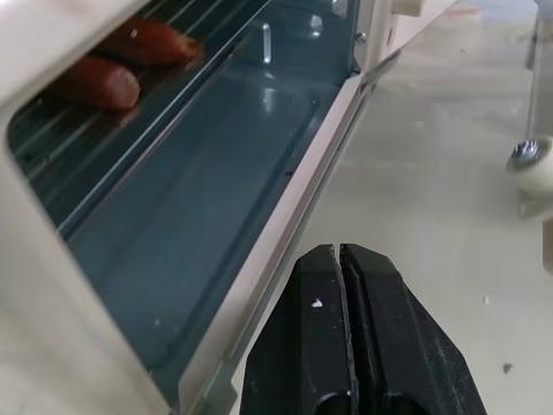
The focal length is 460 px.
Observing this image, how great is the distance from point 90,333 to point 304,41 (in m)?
0.246

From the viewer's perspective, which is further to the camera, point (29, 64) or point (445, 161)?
point (445, 161)

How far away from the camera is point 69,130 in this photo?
176 millimetres

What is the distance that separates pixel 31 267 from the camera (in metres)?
0.075

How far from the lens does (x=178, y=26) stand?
0.701 ft

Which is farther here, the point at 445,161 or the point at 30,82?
the point at 445,161

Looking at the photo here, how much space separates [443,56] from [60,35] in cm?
35.1

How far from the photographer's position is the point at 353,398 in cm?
5.9

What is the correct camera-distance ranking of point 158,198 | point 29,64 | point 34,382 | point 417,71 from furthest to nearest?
point 417,71 > point 158,198 > point 34,382 > point 29,64

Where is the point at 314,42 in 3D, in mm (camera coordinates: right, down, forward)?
(24, -105, 291)

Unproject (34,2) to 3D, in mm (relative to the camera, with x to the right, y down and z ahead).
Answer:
(-35, -29, 67)

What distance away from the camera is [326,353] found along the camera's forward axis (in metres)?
0.063

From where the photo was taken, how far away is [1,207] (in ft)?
0.214

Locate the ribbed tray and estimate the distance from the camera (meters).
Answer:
[146,127], 0.177 meters

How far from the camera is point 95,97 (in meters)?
0.174

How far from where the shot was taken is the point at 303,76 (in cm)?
30.9

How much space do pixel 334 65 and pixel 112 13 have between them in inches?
9.32

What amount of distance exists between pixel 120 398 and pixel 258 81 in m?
0.242
